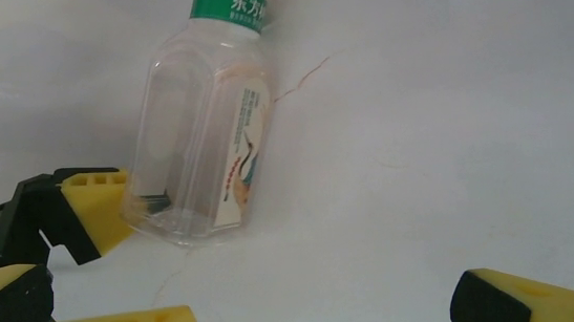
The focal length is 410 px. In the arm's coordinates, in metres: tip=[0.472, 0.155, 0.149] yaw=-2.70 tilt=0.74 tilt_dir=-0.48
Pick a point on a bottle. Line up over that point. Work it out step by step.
Bottle: at (209, 98)
Where the gripper would land: (376, 230)
Gap right in the picture: about -0.072 m
Gap up in the picture: about 0.065 m
Picture right, in the arm's axes = (cos(yaw), sin(yaw)) = (cos(-2.70), sin(-2.70)) = (-0.904, -0.427)
Picture up, in the arm's axes = (-sin(yaw), cos(yaw)) = (0.427, -0.904)
Move = gap right * picture right + gap up * picture up = -0.072 * (-0.904, -0.427) + 0.065 * (0.427, -0.904) = (0.093, -0.028) m
Goal = tip + move = (0.472, 0.155) + (0.093, -0.028) = (0.565, 0.127) m
Length of the move = sqrt(0.093^2 + (-0.028)^2) = 0.097 m
Lined up to begin with (within 0.02 m)? 0.097 >= 0.02, so no
